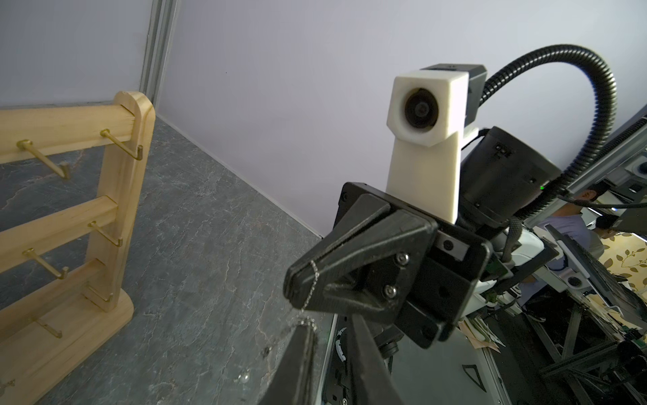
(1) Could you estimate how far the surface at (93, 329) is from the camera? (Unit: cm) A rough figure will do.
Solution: 27 centimeters
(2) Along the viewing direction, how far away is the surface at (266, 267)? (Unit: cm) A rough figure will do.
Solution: 49 centimeters
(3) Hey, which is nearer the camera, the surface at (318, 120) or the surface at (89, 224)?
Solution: the surface at (89, 224)
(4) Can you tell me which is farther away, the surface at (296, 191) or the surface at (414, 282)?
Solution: the surface at (296, 191)
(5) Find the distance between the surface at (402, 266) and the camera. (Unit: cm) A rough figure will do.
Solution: 11 centimeters
